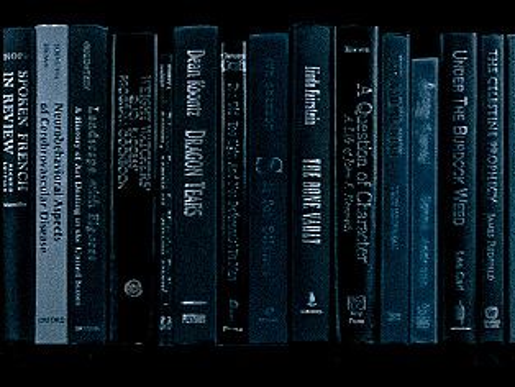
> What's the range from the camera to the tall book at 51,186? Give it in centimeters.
Approximately 149.9 cm
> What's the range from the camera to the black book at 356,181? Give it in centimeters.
Approximately 150.6 cm
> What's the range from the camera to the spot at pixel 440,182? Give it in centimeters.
Approximately 151.5 cm
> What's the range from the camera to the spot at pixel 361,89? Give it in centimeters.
Approximately 150.2 cm
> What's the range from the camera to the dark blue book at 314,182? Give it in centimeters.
Approximately 150.4 cm
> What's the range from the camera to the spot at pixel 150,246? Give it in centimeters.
Approximately 150.4 cm
